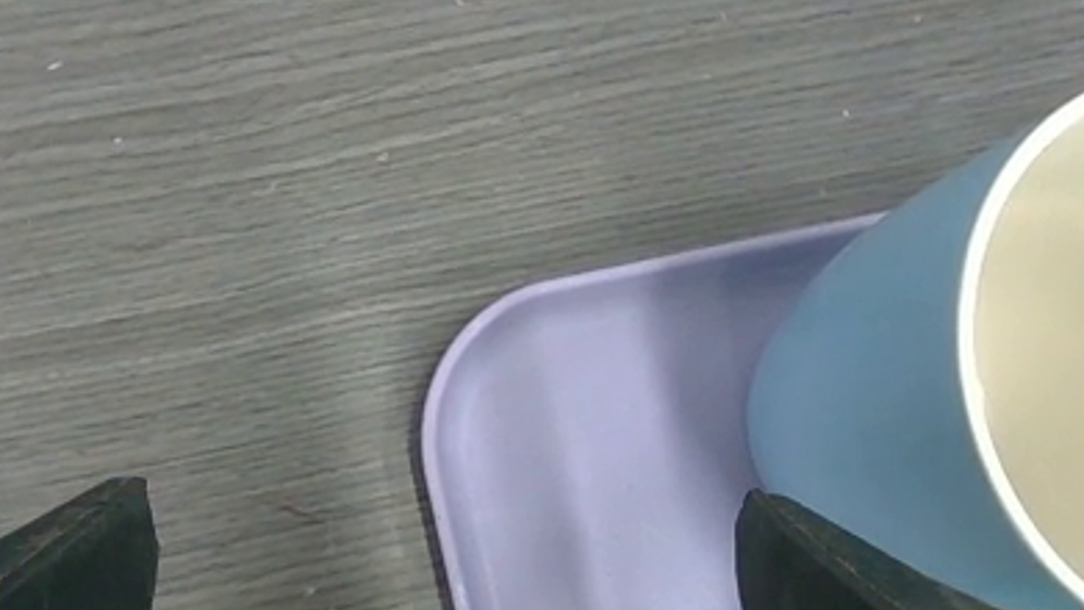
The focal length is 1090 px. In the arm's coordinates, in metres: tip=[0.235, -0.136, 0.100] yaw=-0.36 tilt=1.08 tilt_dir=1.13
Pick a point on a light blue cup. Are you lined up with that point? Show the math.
Light blue cup: pixel (866, 433)
Where the gripper would land if lowered vertically: (391, 537)
Error right in the image ≈ 0.066 m
Error up in the image ≈ 0.013 m
Image right, in the arm's axes = (cos(yaw), sin(yaw)) = (cos(-0.36), sin(-0.36)) = (0.936, -0.352)
Image up, in the arm's axes = (-sin(yaw), cos(yaw)) = (0.352, 0.936)
Move = error right * image right + error up * image up = 0.066 * (0.936, -0.352) + 0.013 * (0.352, 0.936) = (0.066, -0.011) m
Goal = tip + move = (0.235, -0.136) + (0.066, -0.011) = (0.301, -0.147) m
Distance to move = sqrt(0.066^2 + (-0.011)^2) = 0.067 m
Lined up (within 0.02 m)? 0.067 >= 0.02, so no
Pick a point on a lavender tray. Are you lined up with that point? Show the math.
Lavender tray: pixel (583, 442)
Where the gripper would land if lowered vertically: (391, 537)
Error right in the image ≈ 0.042 m
Error up in the image ≈ 0.021 m
Image right, in the arm's axes = (cos(yaw), sin(yaw)) = (cos(-0.36), sin(-0.36)) = (0.936, -0.352)
Image up, in the arm's axes = (-sin(yaw), cos(yaw)) = (0.352, 0.936)
Move = error right * image right + error up * image up = 0.042 * (0.936, -0.352) + 0.021 * (0.352, 0.936) = (0.047, 0.005) m
Goal = tip + move = (0.235, -0.136) + (0.047, 0.005) = (0.282, -0.131) m
Distance to move = sqrt(0.047^2 + 0.005^2) = 0.047 m
Lined up (within 0.02 m)? 0.047 >= 0.02, so no
